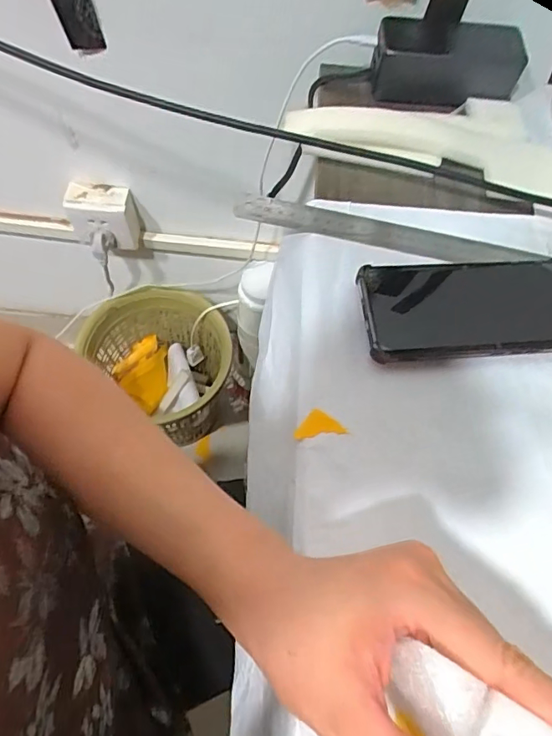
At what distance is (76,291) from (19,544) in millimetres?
790

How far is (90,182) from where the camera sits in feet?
2.363

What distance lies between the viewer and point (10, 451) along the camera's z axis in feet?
0.833

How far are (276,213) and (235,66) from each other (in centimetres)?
44.5

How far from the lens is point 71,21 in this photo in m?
0.531

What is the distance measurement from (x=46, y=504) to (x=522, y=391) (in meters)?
0.315

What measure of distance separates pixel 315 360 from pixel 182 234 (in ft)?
1.609

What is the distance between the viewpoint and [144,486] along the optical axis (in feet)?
0.878

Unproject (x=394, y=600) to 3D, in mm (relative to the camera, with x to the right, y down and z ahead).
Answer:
(43, 85, 186)

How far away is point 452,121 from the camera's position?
457mm

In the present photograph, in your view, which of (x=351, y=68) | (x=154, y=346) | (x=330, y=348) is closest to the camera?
(x=330, y=348)

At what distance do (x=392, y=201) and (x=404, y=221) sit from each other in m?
0.020

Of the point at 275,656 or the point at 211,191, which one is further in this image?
the point at 211,191

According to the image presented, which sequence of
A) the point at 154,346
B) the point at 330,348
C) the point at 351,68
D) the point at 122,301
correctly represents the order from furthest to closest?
the point at 154,346
the point at 122,301
the point at 351,68
the point at 330,348

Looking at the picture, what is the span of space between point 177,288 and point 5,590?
2.486 ft

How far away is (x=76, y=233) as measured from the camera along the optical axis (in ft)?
2.638

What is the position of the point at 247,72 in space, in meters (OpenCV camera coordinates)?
(-0.043, -0.440, 0.757)

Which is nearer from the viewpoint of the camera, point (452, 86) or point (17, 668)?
point (17, 668)

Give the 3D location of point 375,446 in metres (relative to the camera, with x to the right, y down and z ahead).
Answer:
(0.067, 0.052, 0.340)

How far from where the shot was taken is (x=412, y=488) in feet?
1.083

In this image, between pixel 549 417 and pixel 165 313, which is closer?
pixel 549 417

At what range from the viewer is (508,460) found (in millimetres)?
341

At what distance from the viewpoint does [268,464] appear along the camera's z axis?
0.377 meters
